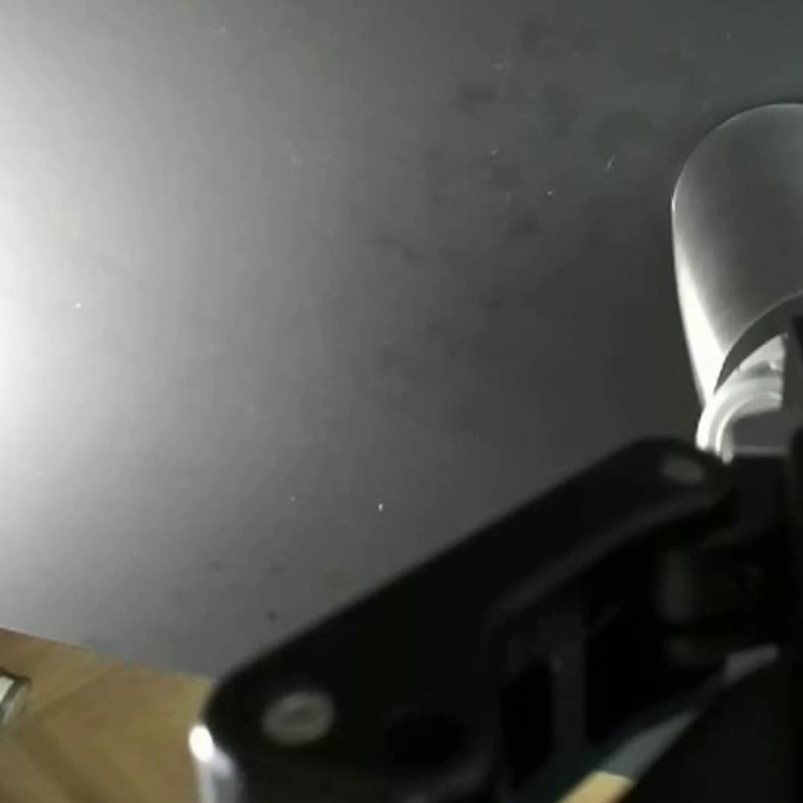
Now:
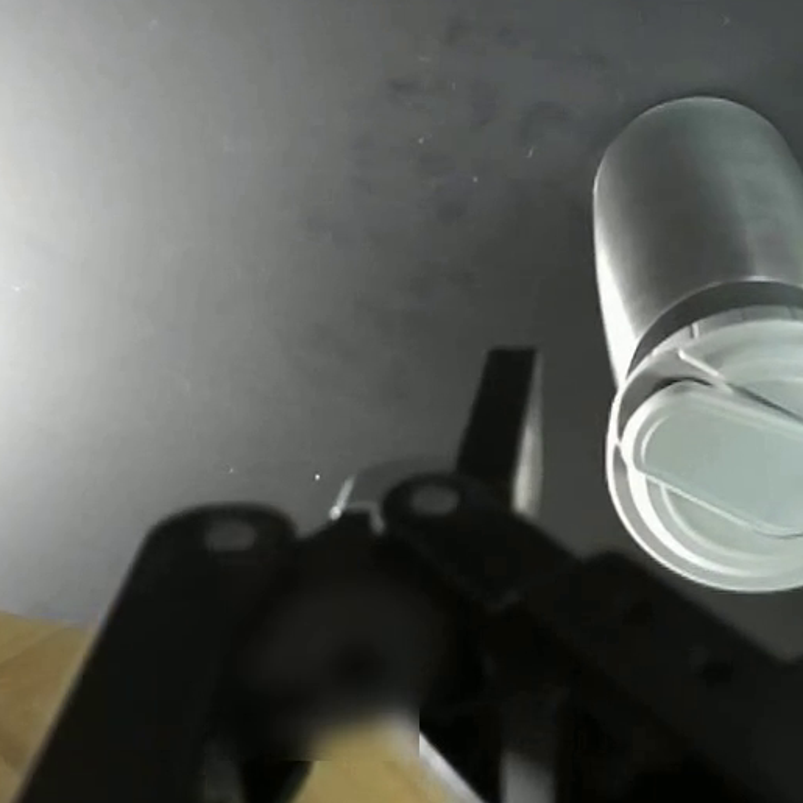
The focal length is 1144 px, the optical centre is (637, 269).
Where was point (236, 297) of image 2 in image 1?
[300, 315]
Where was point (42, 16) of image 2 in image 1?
[111, 24]
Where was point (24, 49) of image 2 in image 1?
[92, 58]
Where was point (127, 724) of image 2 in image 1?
on the gripper
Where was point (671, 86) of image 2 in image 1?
[755, 94]
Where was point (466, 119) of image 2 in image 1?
[540, 129]
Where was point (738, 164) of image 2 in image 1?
out of view
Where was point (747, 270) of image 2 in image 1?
out of view
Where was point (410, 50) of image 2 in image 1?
[483, 57]
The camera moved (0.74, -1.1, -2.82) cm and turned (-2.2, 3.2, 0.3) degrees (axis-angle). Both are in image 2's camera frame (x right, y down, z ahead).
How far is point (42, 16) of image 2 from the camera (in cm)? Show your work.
Same point in image 1: (111, 24)
Lens distortion: small
Corrected for the turn = (111, 24) rotated by (2.2, -3.2, -0.3) degrees = (25, -27)
Parallax in y = -27 - 16 = -43 px
Pixels from centre = -27 - 269 = -296 px
Depth = (focal length * move down - pixels from centre * move ahead) / parallax = (1144 * (-1.1) - (-296) * (-2.82)) / (-43) = (-1258.4 - 834.72) / (-43) = -2093.12 / (-43) = 48.7 cm
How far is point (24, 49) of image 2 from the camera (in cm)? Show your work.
Same point in image 1: (92, 58)
Lens distortion: small
Corrected for the turn = (92, 58) rotated by (2.2, -3.2, -0.3) degrees = (5, 9)
Parallax in y = 9 - 49 = -40 px
Pixels from centre = 9 - 269 = -260 px
Depth = (focal length * move down - pixels from centre * move ahead) / parallax = (1144 * (-1.1) - (-260) * (-2.82)) / (-40) = (-1258.4 - 733.2) / (-40) = -1991.6 / (-40) = 49.8 cm
